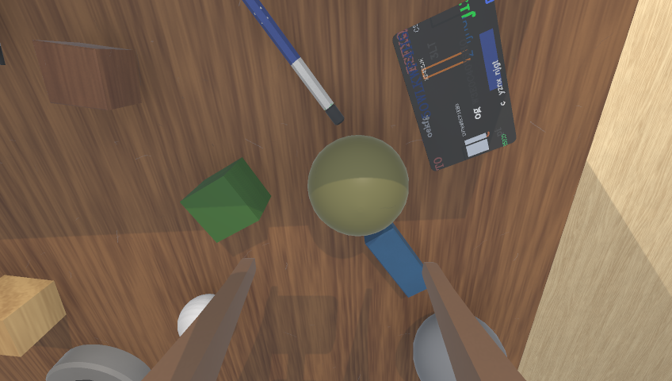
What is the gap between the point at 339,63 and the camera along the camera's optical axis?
160 millimetres

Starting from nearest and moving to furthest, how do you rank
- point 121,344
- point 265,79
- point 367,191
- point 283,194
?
1. point 367,191
2. point 265,79
3. point 283,194
4. point 121,344

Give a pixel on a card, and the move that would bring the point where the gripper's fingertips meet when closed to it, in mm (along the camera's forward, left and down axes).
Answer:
(457, 82), offset (47, -69, -93)

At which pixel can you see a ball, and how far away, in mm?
[358,185], 133 mm

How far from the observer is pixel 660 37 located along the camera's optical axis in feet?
2.903

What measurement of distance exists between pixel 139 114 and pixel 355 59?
0.136m

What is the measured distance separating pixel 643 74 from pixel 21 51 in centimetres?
145.0

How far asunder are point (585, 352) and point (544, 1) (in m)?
2.066

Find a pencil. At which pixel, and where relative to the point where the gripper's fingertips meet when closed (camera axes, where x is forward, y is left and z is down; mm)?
(294,59), offset (38, 24, -102)

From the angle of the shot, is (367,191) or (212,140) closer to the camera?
(367,191)

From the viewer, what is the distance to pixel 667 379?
1594mm

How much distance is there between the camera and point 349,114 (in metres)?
0.172

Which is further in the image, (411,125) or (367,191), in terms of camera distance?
(411,125)

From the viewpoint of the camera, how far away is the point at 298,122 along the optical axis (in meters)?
0.175

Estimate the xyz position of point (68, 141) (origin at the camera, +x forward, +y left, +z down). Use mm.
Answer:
(182, 173, -31)

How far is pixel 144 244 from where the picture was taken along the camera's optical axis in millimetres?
215

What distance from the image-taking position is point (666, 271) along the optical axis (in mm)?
1270

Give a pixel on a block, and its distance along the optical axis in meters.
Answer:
[227,201], 0.162 meters

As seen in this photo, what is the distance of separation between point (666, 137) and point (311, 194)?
1.496 m

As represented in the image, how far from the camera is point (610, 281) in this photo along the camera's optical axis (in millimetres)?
1300

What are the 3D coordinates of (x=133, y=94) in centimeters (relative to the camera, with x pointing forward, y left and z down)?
(16.2, 11.7, -5.5)
